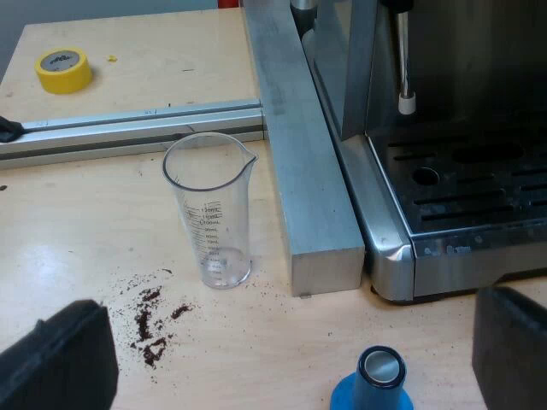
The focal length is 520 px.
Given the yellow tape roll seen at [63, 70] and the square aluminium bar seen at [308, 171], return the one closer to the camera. The nearer one is the square aluminium bar.
